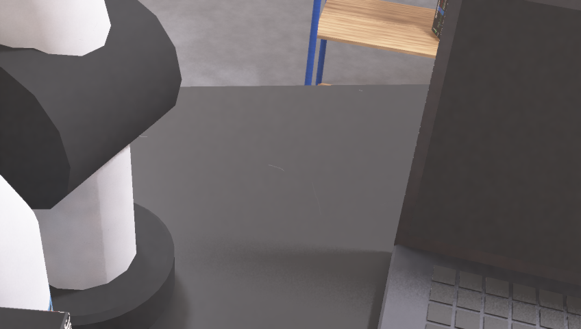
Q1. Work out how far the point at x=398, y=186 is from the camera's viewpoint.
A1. The distance from the camera to the point at x=398, y=186 is 64.0 cm.

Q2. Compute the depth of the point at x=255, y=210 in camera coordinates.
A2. Seen from the camera, the point at x=255, y=210 lies at a depth of 60.0 cm.

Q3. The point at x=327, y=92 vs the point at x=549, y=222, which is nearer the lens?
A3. From the camera's viewpoint, the closer of the point at x=327, y=92 and the point at x=549, y=222 is the point at x=549, y=222.

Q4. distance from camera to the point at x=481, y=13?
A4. Measured from the camera, the point at x=481, y=13 is 51.0 cm away.

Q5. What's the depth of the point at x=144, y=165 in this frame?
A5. The camera is separated from the point at x=144, y=165 by 63.3 cm.

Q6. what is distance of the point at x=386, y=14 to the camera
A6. The estimated depth of the point at x=386, y=14 from the camera is 208.6 cm.

